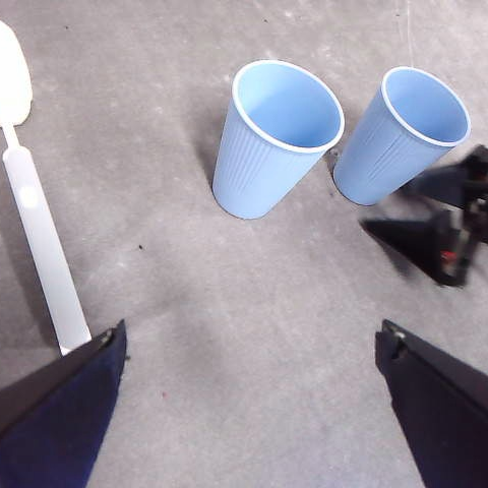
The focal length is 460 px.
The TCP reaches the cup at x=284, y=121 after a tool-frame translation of 0.026 m right, 0.034 m up and 0.277 m forward.
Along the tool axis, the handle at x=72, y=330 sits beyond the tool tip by 0.141 m.
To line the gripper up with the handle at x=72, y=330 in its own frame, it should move 0.114 m left and 0.082 m down.
